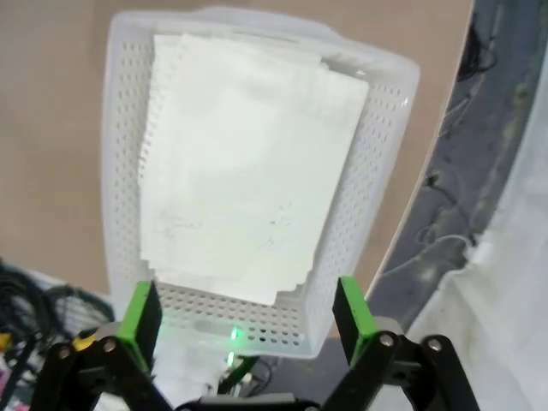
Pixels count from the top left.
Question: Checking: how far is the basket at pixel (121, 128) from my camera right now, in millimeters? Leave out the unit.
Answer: 217

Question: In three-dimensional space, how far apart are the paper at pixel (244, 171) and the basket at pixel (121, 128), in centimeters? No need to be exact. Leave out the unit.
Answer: 12

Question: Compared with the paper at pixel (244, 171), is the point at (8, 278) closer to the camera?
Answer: no

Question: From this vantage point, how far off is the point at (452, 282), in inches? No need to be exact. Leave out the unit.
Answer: 52

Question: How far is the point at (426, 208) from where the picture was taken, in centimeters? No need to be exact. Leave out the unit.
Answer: 125

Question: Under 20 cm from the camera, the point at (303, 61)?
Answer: no

